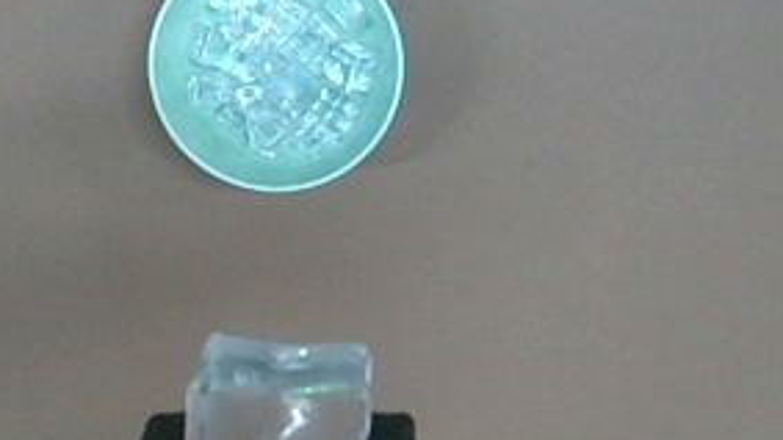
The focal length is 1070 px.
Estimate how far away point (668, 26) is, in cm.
61.7
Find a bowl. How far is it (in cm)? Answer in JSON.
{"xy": [278, 67], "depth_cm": 59.4}
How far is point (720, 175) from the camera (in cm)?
63.0
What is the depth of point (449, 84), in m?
0.62
